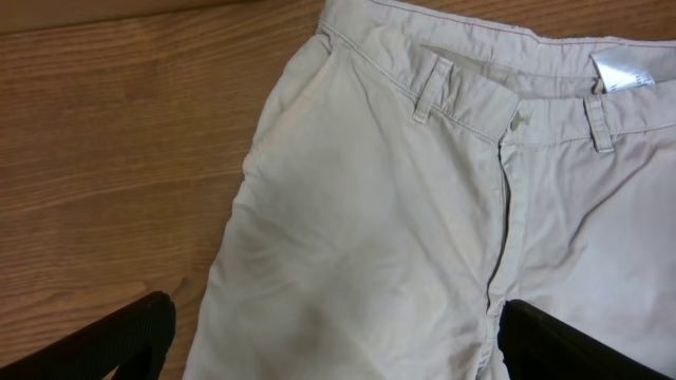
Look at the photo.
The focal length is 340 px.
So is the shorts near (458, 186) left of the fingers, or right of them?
right
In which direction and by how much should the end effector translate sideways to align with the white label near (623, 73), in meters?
right by 0.275 m
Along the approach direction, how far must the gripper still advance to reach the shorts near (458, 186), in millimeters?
around 222 mm
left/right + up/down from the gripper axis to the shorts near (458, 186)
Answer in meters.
right by 0.113 m / down by 0.066 m
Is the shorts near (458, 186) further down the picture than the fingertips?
no
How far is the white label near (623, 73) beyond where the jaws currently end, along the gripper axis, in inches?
around 10.8 in
